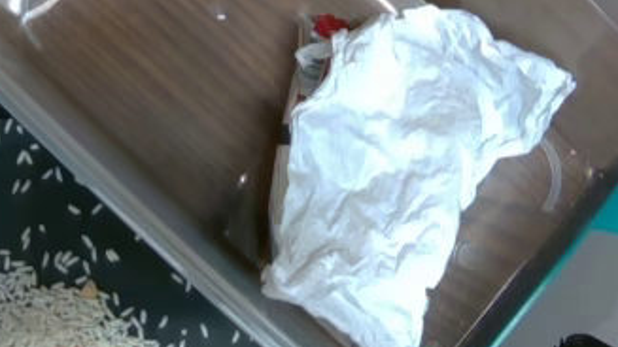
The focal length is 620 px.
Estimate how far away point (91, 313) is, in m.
0.286
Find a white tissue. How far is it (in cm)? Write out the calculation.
Location: (437, 100)
Edges: (289, 125), (460, 215)
Apparent size = sqrt((460 - 289)^2 + (215 - 125)^2) = 193 px
Actual size ≈ 8.0 cm
Distance = focal length * actual size / apparent size = 620 * 8.0 / 193 = 25.7 cm
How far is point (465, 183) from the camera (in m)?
0.257
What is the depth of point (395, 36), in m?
0.276
